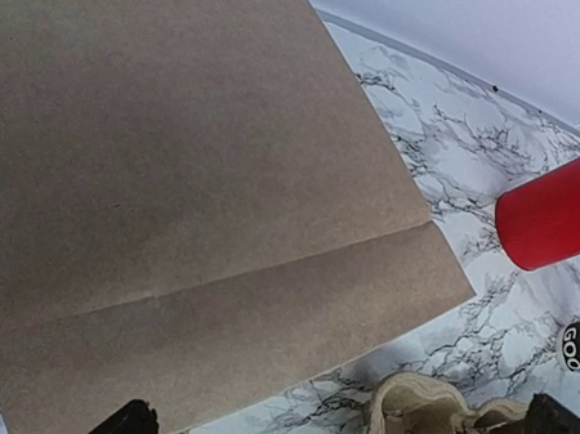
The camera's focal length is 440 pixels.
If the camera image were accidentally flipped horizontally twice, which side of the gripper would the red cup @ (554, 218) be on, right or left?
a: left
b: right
b: right
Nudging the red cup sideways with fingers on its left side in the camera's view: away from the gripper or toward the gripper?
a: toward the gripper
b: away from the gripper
b: away from the gripper
